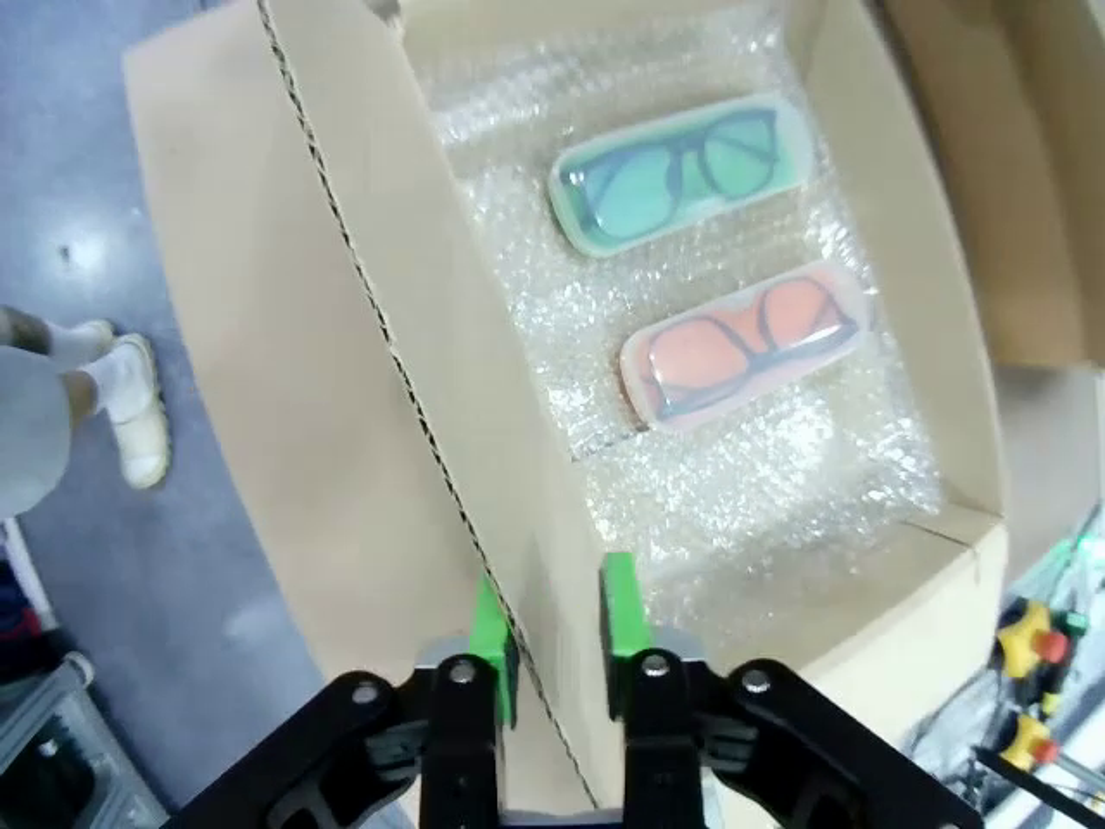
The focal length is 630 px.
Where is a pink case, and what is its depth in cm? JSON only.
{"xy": [748, 346], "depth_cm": 35.9}
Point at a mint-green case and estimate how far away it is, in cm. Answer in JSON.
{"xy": [681, 171], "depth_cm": 32.6}
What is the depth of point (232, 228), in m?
0.30
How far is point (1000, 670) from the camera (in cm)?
65.0
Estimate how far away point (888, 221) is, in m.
0.34
